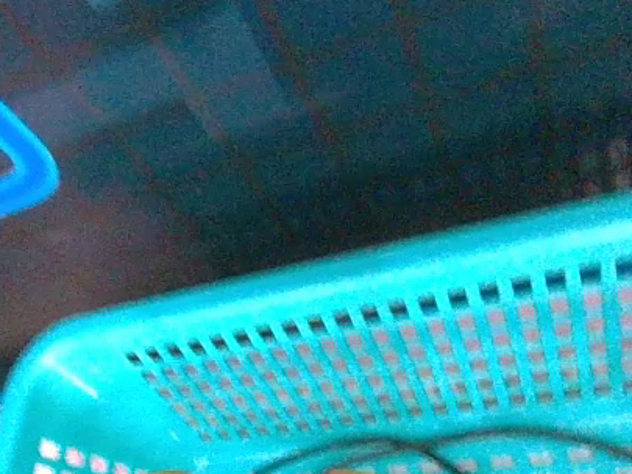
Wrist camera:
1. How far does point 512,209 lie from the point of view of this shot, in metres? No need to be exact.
Seen from the camera, point 512,209 lies at a depth of 0.28 metres.
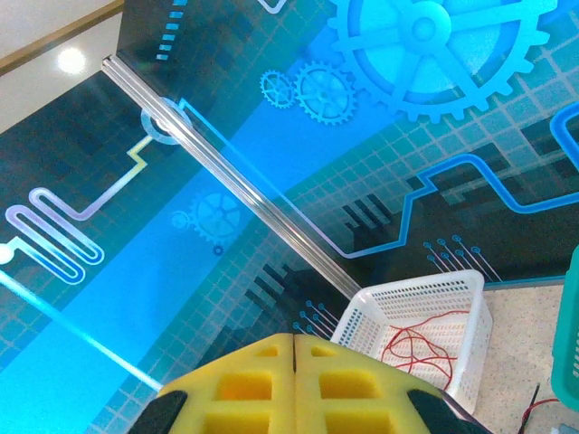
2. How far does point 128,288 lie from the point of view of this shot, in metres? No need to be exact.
Seen from the camera, point 128,288 lies at a depth of 0.78 metres.
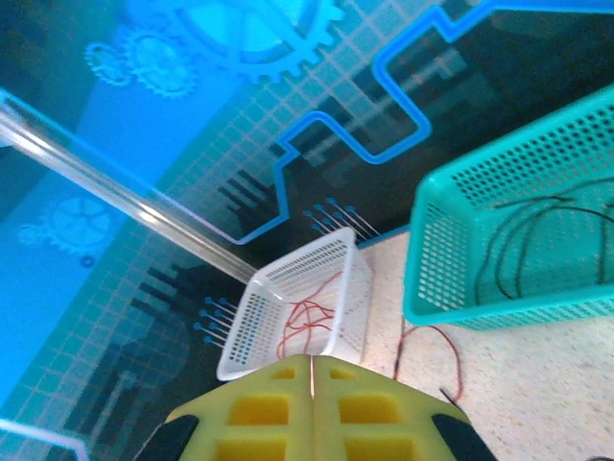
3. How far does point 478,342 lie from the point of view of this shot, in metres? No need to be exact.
Seen from the camera, point 478,342 lies at a depth of 0.49 metres.
